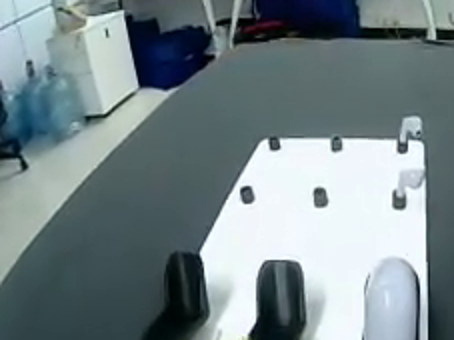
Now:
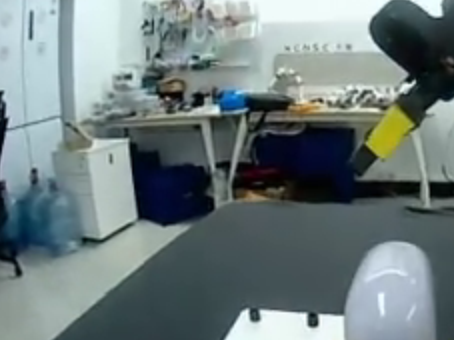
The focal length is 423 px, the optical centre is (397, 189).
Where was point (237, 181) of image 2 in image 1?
[238, 36]
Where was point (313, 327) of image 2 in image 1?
[336, 151]
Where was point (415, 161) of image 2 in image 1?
[420, 6]
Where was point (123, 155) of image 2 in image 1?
[119, 27]
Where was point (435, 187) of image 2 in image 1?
[441, 33]
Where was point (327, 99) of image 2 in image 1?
out of view
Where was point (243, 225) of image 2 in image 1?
[252, 62]
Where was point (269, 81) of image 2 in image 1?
out of view
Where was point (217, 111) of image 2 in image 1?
out of view
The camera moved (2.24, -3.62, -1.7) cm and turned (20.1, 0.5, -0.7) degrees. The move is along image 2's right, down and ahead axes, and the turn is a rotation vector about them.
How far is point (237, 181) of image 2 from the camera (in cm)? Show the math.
Match in image 1: (238, 36)
Lens distortion: too large to triangulate
Depth ≈ 276.8 cm
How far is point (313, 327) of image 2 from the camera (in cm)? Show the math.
Match in image 1: (336, 151)
Lens distortion: too large to triangulate
Depth ≈ 38.8 cm
